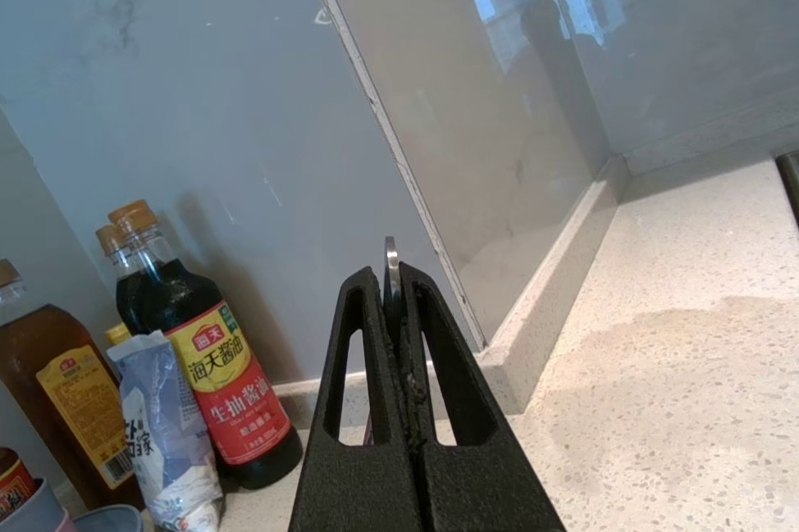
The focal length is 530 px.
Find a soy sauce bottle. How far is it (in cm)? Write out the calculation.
Pixel: (171, 300)
Endpoints: (111, 213), (282, 476)
Apparent size = √((282 - 111)² + (476 - 213)²) = 314 px
Real size ≈ 25.2 cm
Depth = focal length · real size / apparent size = 530 · 25.2 / 314 = 42.5 cm
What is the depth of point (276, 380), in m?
0.523
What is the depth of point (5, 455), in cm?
39.0
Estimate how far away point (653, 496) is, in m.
0.254
